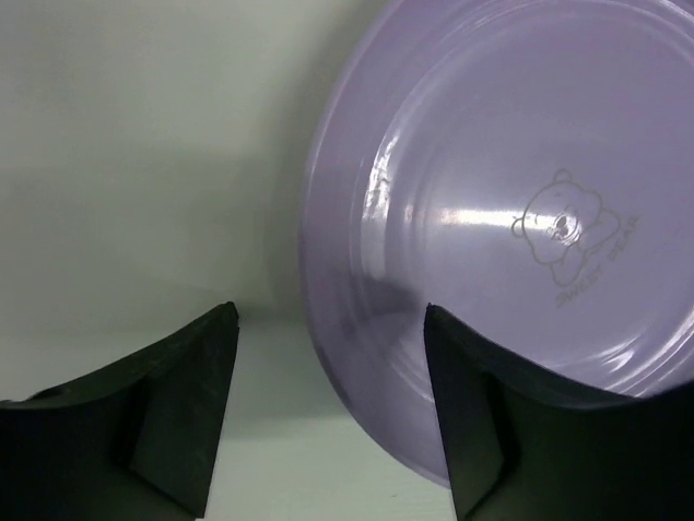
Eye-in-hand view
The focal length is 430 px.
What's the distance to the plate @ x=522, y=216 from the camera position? Somewhere near 0.15 meters.
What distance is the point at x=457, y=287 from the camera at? Looks like 0.15 meters.
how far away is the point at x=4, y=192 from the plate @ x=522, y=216 approx 0.17 meters
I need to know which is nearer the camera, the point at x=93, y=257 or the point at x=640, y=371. Closer: the point at x=93, y=257
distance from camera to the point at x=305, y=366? Maybe 0.16 meters.
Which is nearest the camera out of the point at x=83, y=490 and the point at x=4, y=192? It looks like the point at x=83, y=490 is nearer.
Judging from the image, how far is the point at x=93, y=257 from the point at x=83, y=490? It's about 0.09 meters.
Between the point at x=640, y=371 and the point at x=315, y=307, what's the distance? My estimate is 0.14 meters.
